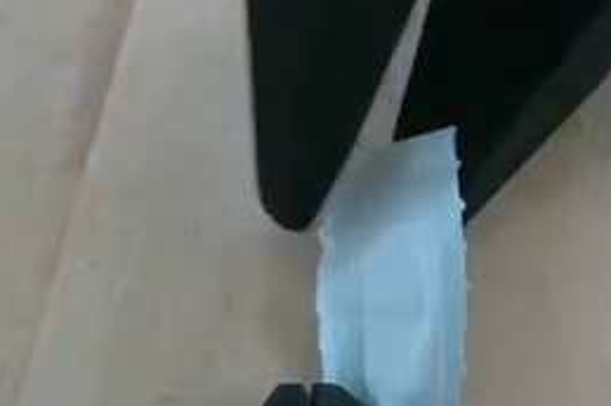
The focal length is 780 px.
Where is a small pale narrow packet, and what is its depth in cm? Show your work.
Location: (395, 291)
Endpoints: (317, 311), (465, 304)
Span in the image = √((465 − 317)² + (311 − 304)²) = 148 px
Real span ≈ 1.8 cm
Depth = focal length × real span ÷ span in the image = 780 × 1.8 ÷ 148 = 9.5 cm
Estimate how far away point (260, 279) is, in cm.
9.5
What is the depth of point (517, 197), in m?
0.097
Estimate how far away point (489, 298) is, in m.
0.091
